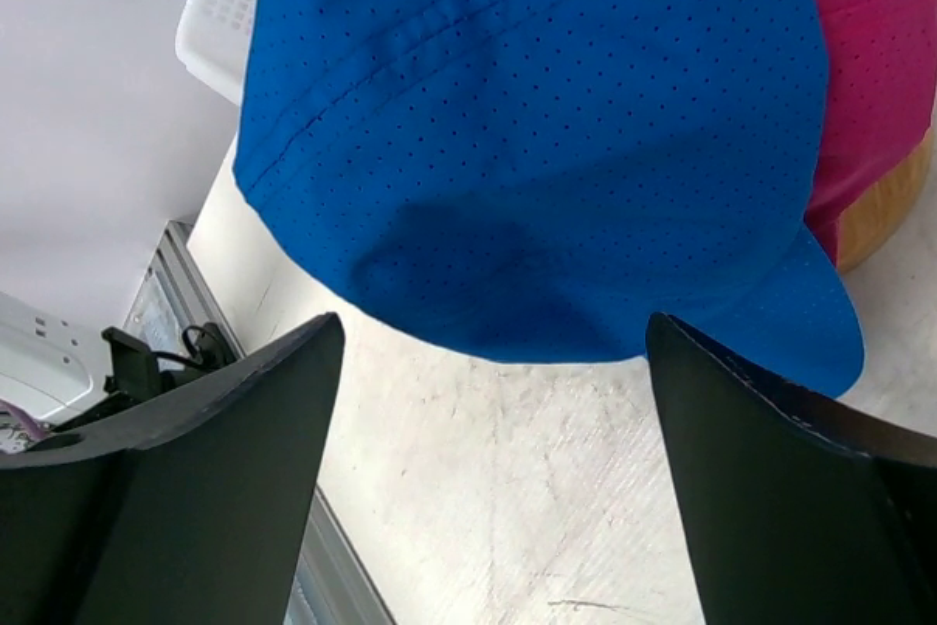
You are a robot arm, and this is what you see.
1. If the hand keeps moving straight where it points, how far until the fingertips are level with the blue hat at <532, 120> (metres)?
about 0.020 metres
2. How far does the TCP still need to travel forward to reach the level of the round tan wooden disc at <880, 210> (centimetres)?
about 9.5 centimetres
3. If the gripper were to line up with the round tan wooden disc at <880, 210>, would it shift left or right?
right
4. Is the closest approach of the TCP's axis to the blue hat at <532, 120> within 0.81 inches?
no
